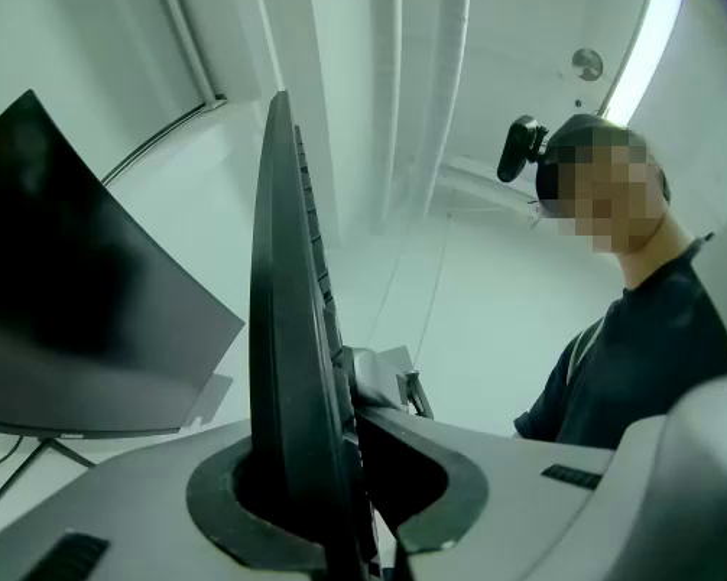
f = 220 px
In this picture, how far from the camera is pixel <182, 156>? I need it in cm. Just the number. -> 38.9
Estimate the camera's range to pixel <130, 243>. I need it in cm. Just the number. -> 19.6
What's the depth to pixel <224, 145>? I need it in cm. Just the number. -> 51.1
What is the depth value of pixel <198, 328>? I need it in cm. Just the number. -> 39.5
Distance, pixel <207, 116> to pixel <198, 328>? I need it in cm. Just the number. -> 69.1
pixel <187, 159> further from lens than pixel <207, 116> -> No.
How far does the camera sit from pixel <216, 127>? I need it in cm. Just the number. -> 45.7
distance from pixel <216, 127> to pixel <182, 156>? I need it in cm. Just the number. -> 14.9
